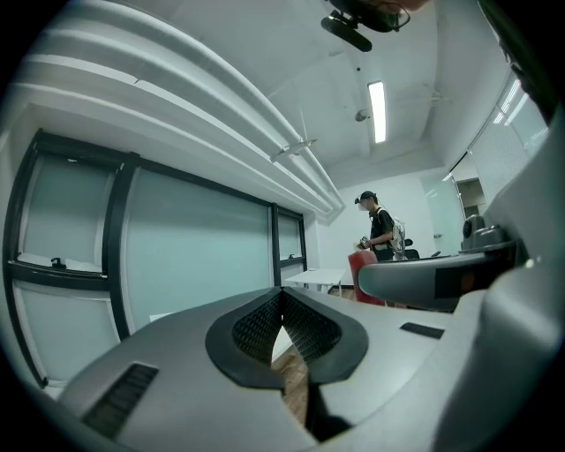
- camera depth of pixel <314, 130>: 87 in
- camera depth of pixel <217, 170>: 40 in
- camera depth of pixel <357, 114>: 60 in
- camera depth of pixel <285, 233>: 86 in
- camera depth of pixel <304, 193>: 85 in
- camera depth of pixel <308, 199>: 94 in
